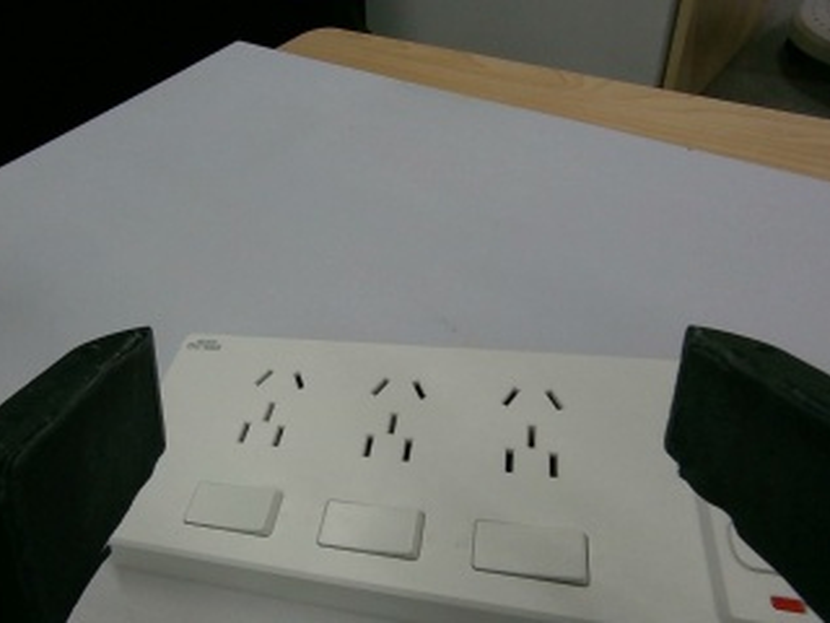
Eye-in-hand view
<question>How distant is the white power strip at (408, 484) from the blank rocker switch at (229, 507)?</question>
<answer>0.055 m</answer>
<question>How broad is the blank rocker switch at (229, 507)?</question>
<answer>0.013 m</answer>
<question>Give me the range from the camera to the white power strip at (408, 484).</question>
<answer>0.169 m</answer>
